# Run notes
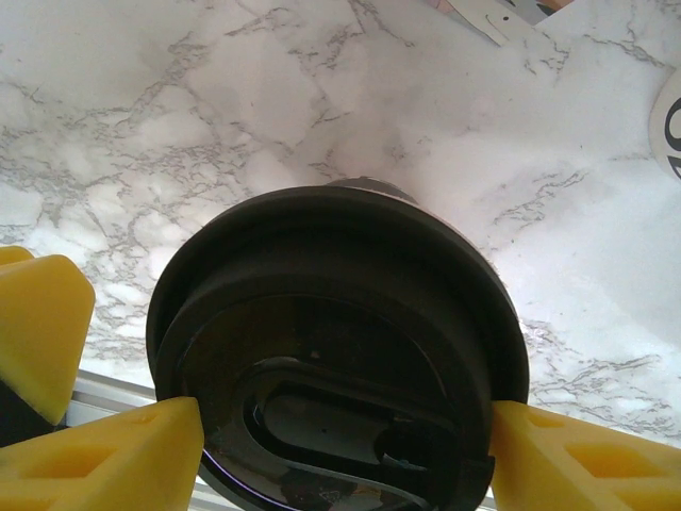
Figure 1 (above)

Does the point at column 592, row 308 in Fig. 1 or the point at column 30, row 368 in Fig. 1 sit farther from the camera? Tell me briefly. the point at column 592, row 308 in Fig. 1
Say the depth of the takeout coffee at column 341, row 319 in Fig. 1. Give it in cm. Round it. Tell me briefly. Somewhere near 8 cm.
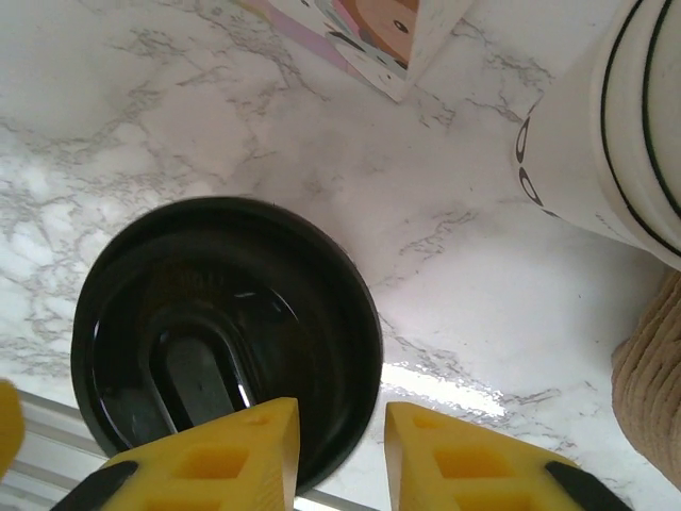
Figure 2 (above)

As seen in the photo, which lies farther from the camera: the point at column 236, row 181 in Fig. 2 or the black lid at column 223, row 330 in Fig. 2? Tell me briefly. The point at column 236, row 181 in Fig. 2 is the more distant one.
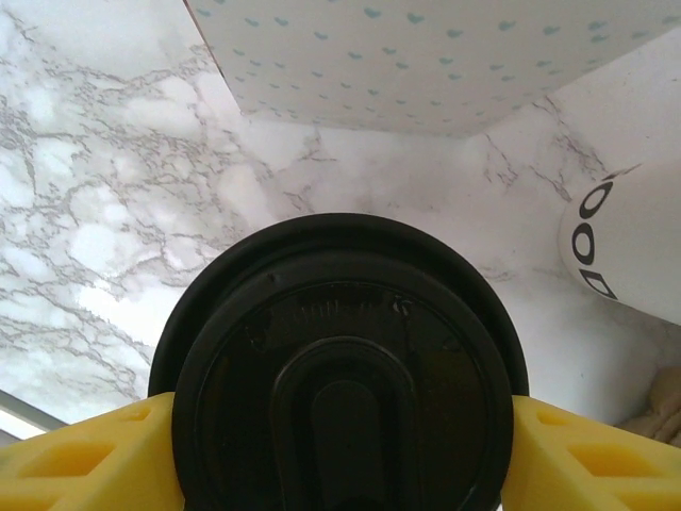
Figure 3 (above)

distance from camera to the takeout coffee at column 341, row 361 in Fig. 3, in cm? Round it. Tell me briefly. It's about 8 cm away.
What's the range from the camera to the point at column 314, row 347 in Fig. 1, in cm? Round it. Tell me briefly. 8 cm or so.
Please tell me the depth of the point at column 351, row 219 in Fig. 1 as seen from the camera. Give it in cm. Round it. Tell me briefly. Roughly 8 cm.
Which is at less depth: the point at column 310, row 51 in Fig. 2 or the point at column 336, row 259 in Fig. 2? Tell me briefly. The point at column 336, row 259 in Fig. 2, it seems.
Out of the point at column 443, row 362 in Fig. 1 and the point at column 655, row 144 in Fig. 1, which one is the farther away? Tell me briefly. The point at column 655, row 144 in Fig. 1 is the more distant one.
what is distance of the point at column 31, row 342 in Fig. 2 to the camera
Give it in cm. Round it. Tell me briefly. Maybe 25 cm.
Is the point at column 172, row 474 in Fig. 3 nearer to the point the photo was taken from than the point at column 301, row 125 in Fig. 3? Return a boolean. True
